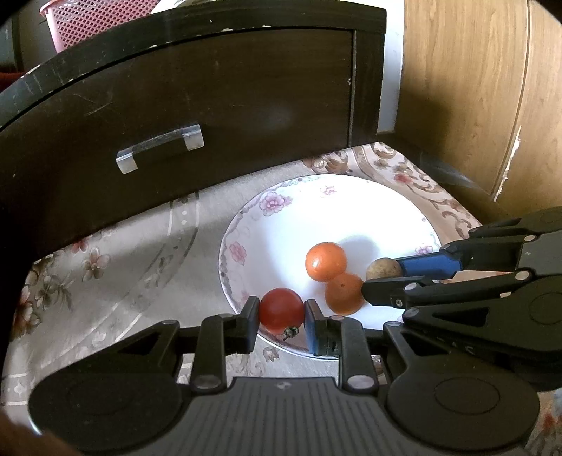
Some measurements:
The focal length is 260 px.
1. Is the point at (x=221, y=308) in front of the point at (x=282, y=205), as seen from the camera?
yes
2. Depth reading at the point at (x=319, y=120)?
28.7 cm
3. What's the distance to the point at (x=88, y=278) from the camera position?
22.9 cm
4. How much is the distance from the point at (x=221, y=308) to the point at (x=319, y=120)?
23.6 cm
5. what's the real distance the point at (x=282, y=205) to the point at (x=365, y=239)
8.7 cm
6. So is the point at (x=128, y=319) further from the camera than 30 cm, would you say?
no
